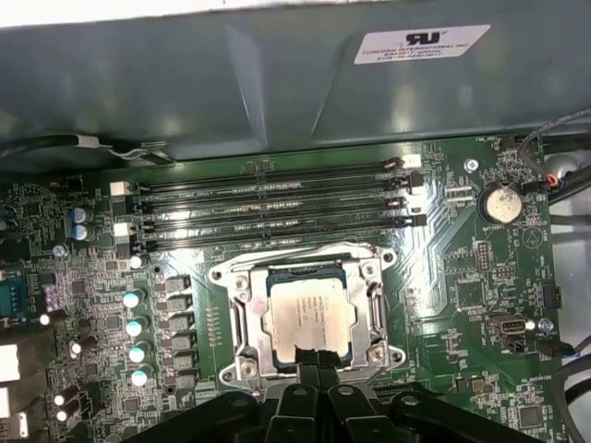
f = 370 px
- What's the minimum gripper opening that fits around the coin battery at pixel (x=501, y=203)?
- Around 2.4 cm.
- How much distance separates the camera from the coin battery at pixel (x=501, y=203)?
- Around 20.1 cm.
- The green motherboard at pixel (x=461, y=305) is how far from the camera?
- Around 20.7 cm.
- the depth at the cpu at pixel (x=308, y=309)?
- Around 19.5 cm.
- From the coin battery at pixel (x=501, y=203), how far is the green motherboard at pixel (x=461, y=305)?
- Around 6.1 cm.
